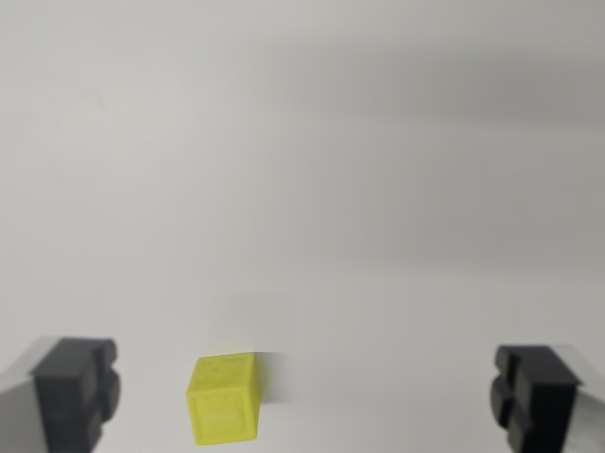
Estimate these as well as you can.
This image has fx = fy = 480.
[request] What's the 3D distance the surface at (348,374) to the plain white tabletop at (312,189), in m?
[reply] 0.190 metres
[request] Let me check the distance from the surface at (233,336) to the surface at (387,251). In m, please.
[reply] 0.166 metres
[request] Depth estimate for the plain white tabletop at (312,189), please. In m, please.
[reply] 0.415 metres
[request] How do the surface at (136,152) and the surface at (348,374) compare, which is closer to the camera?
[reply] the surface at (136,152)
[request] How much is the distance from the surface at (136,152) to the surface at (515,159), in m?
[reply] 0.321 metres
[request] what's the real distance the surface at (80,161) to the surface at (243,41)
In m, please.
[reply] 0.168 metres
[request] Find the distance between the surface at (243,41) and the camera. In m, please.
[reply] 0.378 metres
